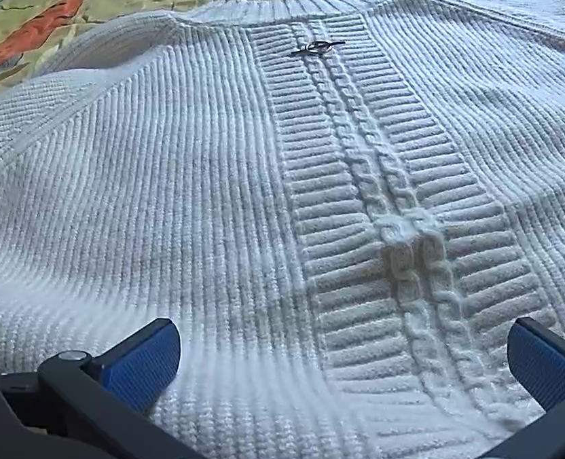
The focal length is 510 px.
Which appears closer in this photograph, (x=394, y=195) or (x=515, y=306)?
(x=515, y=306)

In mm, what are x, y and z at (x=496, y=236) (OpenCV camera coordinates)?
(85, 3, 191)

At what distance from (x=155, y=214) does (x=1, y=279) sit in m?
0.081

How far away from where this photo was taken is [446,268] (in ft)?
0.609

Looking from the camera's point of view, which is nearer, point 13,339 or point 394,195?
point 13,339

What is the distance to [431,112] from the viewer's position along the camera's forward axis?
264 millimetres

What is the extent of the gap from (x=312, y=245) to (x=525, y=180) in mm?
103

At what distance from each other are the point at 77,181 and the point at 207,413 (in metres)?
0.168

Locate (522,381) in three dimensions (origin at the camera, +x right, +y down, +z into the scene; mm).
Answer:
(62, 41, 120)

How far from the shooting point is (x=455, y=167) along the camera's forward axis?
0.746 ft

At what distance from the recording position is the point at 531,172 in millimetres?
219

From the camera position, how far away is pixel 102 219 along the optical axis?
0.240 metres

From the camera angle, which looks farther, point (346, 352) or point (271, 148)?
point (271, 148)

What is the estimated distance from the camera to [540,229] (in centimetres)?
19.3

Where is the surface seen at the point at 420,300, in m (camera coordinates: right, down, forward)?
(0.051, 0.027, 0.182)

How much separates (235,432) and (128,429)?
0.073 metres

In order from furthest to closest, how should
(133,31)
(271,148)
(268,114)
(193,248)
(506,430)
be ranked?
(133,31), (268,114), (271,148), (193,248), (506,430)

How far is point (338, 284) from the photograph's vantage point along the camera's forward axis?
19.1cm

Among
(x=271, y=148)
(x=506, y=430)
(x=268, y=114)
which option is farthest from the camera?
(x=268, y=114)

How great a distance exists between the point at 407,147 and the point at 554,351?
0.508 ft

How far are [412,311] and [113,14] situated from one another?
43.7 centimetres

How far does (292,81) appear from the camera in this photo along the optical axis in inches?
12.24

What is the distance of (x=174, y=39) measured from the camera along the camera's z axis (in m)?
0.365
